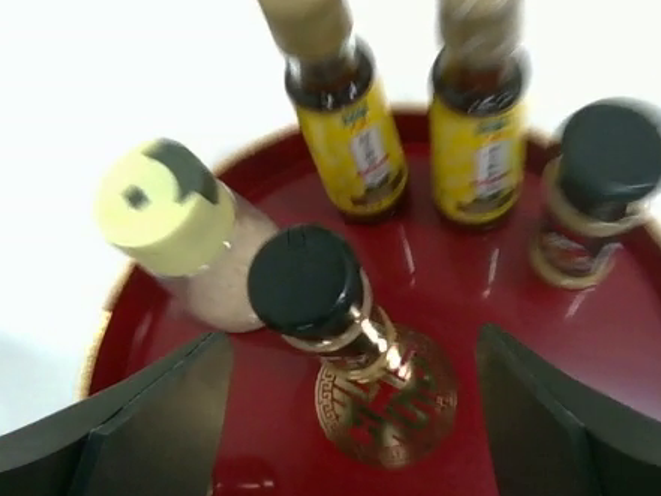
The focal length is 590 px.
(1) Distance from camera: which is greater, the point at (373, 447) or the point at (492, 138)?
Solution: point at (373, 447)
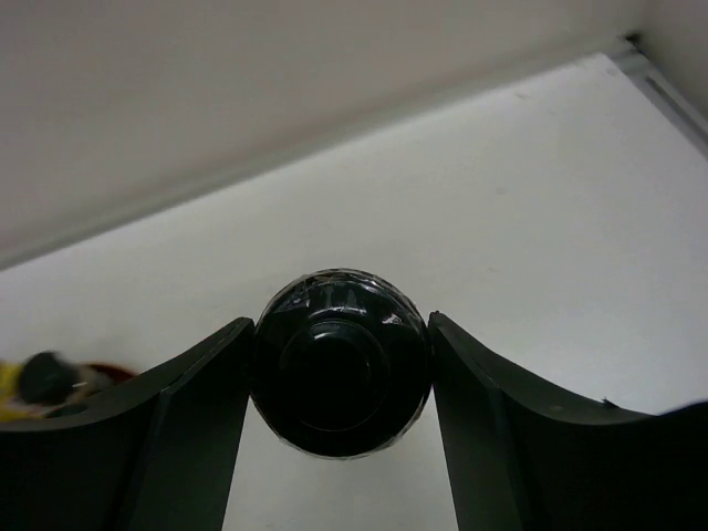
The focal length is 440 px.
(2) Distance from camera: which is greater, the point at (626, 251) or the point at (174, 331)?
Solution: point at (174, 331)
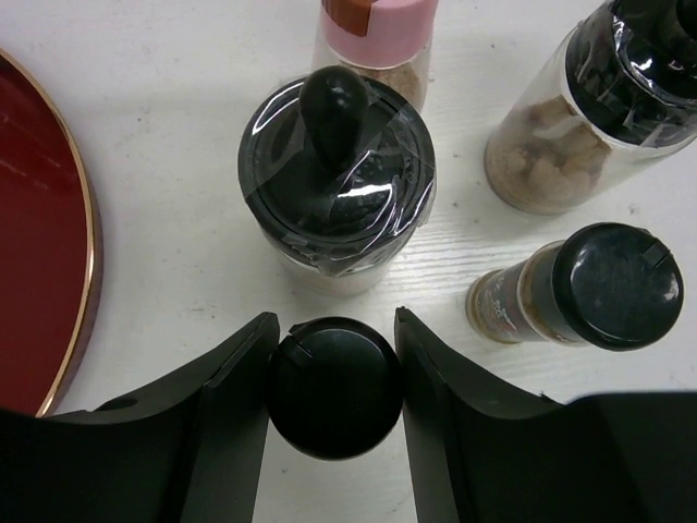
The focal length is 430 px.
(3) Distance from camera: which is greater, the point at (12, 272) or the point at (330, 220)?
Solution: point at (12, 272)
